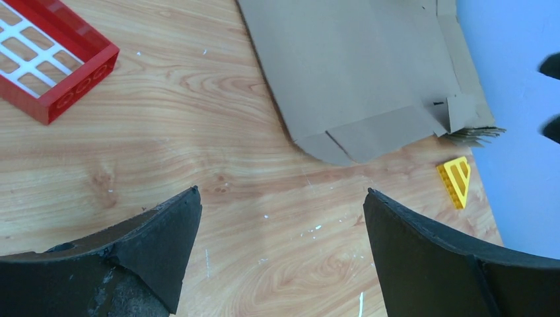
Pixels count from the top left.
Q1. left or right: the small red box at (45,16) position relative to gripper in the image?
A1. left

Q2. The small red box at (45,16) is the target. Does the cardboard at (368,66) need to go farther from the camera or closer to it to reach it? Answer with one word.
A2. closer

Q3. Which direction, right or left, would a robot push the cardboard at (368,66) to get it to the small red box at (45,16)?
A3. left

